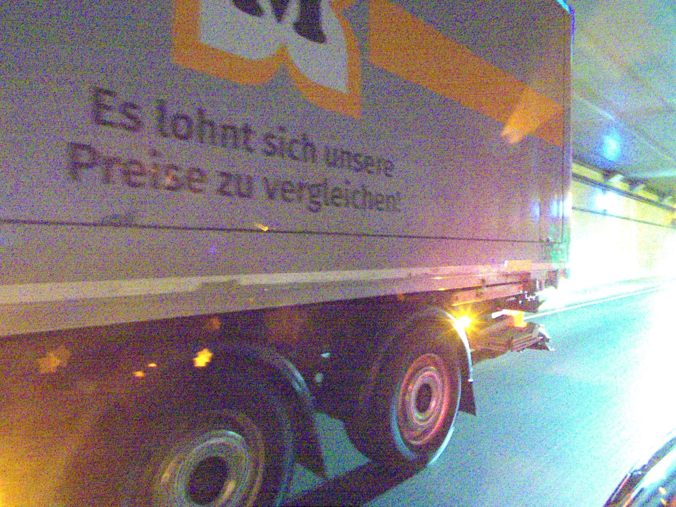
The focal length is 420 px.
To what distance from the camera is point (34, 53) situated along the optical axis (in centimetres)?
123

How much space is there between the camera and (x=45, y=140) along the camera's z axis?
4.09 feet

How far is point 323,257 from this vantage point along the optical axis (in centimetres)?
203

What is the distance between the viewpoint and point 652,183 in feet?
70.9

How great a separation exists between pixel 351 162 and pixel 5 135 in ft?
4.75

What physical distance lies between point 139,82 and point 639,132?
14268mm

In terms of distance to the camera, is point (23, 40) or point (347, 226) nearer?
point (23, 40)

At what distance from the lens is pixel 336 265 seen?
7.17ft

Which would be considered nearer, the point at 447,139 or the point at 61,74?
the point at 61,74

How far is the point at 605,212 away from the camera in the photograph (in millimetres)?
17477

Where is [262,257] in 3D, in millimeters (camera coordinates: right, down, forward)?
(-325, 17, 1777)

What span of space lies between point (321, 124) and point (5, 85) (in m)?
1.22

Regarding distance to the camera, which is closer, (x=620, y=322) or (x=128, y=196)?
(x=128, y=196)

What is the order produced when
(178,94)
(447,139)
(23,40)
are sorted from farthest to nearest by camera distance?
(447,139) → (178,94) → (23,40)

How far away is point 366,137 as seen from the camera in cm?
235

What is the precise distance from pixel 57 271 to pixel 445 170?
2.36m

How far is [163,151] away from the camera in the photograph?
151 cm

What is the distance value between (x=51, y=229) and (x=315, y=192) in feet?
3.92

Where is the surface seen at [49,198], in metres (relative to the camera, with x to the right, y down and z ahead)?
(-0.89, -0.16, 1.26)

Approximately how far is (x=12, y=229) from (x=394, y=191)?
178 centimetres

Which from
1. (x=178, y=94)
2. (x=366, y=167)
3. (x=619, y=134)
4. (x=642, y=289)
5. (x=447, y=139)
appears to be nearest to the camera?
(x=178, y=94)

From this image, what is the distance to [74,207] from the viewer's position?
1.29 meters

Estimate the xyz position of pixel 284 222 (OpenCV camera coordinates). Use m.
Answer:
(-0.24, -0.13, 1.84)
